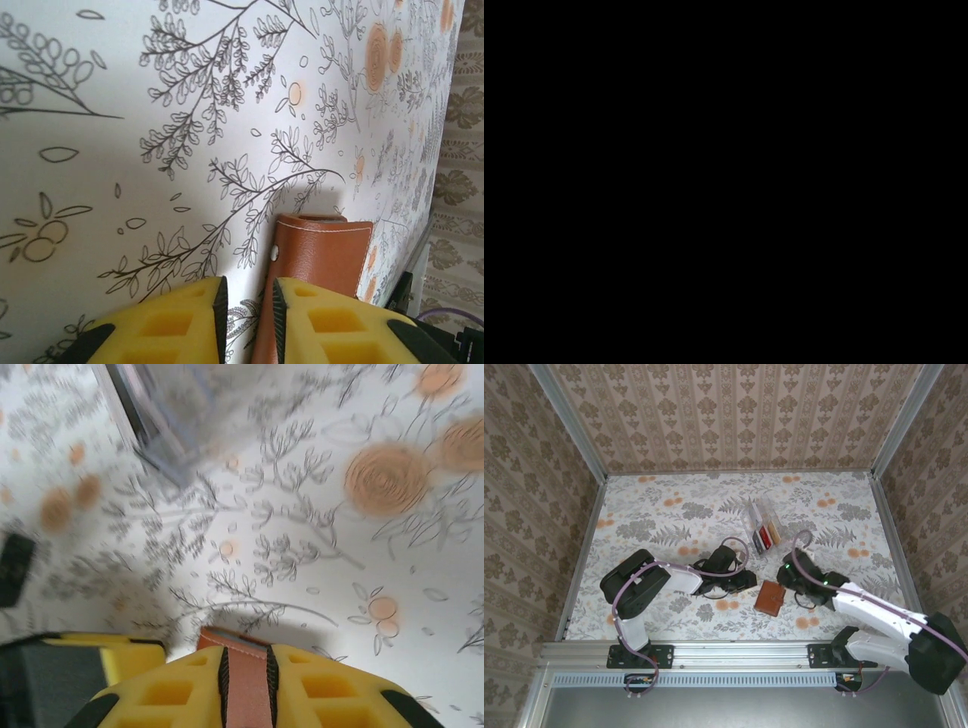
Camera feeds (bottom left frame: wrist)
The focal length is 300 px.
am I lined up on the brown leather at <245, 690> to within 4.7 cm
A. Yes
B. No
B
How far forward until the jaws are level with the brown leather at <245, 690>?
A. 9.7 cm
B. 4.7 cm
B
